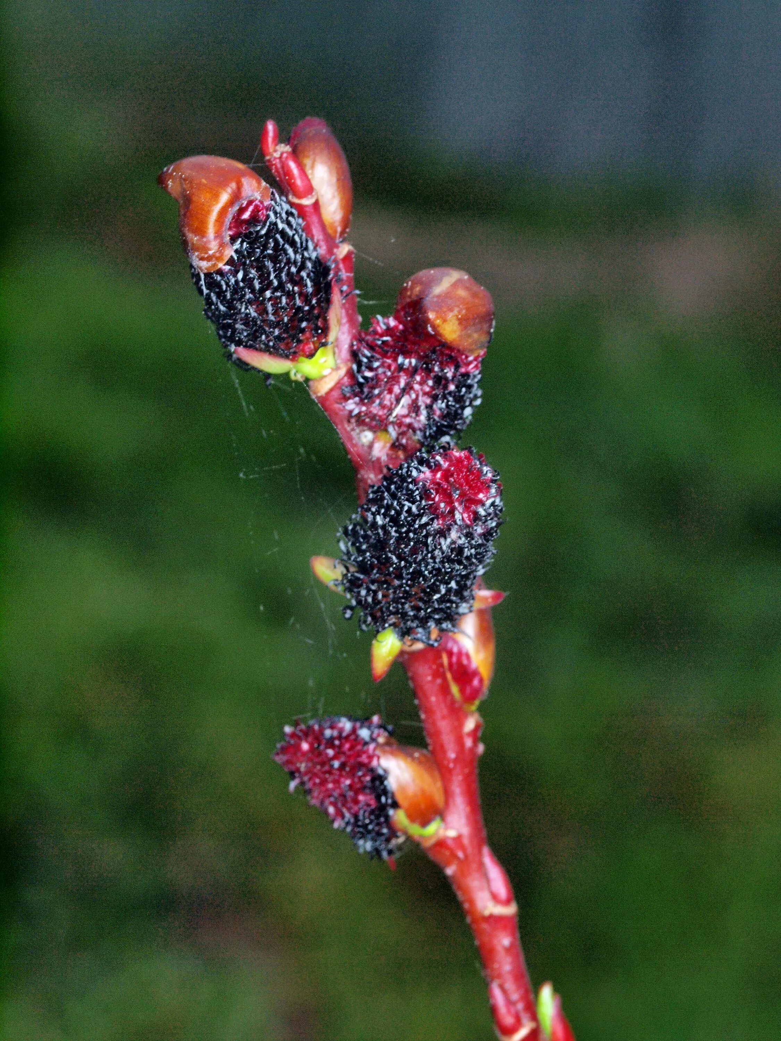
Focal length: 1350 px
Based on this photo, what's the distance between the dark flower spike @ (255, 269) and the glossy bud cap @ (325, 173)? Report lengths in m. -> 0.011
How far off is the dark flower spike @ (255, 269) from whoever took this picture? Report lengths in m. -> 0.099
For this image, determine the depth of the glossy bud cap @ (325, 173). Report lengths in m. -> 0.104
Estimate depth: point (230, 267). Report lengths in m. -> 0.099
How far apart, point to point, are the reddish bud @ (363, 779) and the fuzzy black catkin @ (268, 287)? Report lengths in m. -> 0.043
Is the fuzzy black catkin @ (268, 287) less than 0.2 metres away from where the picture was taken? Return a boolean. -> true
